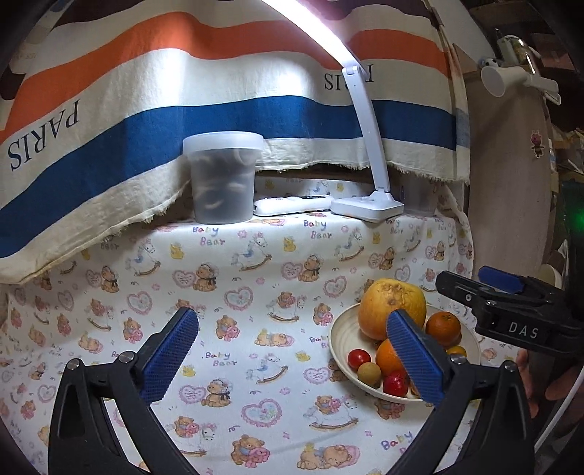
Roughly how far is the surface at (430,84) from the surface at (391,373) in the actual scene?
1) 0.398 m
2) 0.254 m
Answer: 1
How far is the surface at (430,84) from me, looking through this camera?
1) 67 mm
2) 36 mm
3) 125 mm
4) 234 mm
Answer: 4
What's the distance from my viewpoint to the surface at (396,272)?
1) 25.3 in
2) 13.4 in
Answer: 2
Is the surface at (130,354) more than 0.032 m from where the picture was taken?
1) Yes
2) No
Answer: 1
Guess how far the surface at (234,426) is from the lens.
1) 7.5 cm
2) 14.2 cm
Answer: 2
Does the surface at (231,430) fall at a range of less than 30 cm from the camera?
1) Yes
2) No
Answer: 1
